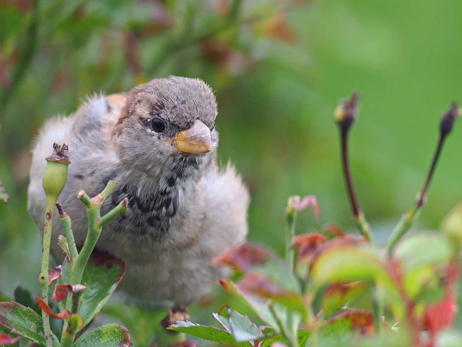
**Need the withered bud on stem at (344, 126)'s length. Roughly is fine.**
4 centimeters

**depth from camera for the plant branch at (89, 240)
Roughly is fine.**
20 centimeters

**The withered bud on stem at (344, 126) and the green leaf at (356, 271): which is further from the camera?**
the withered bud on stem

